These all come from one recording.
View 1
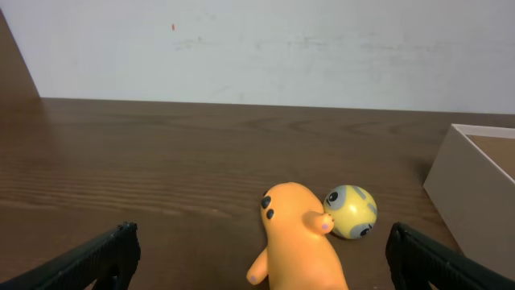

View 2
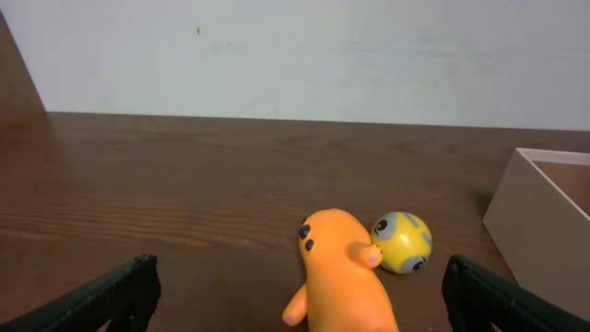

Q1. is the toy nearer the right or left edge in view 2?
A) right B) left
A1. A)

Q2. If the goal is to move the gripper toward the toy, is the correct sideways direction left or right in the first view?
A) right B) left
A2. A)

